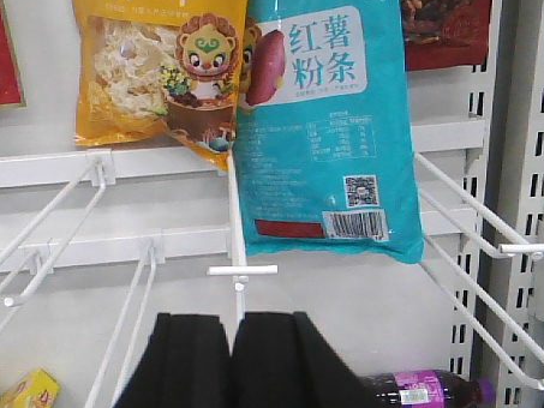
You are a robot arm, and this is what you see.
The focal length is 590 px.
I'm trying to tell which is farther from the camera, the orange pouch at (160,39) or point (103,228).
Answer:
point (103,228)
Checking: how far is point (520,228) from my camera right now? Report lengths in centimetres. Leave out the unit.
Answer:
72.5
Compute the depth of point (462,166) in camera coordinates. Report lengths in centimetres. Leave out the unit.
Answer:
69.0
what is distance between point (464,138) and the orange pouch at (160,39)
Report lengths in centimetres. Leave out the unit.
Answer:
33.9
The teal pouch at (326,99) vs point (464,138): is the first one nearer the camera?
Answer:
Yes.
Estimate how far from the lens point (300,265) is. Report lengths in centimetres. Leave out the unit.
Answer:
70.9
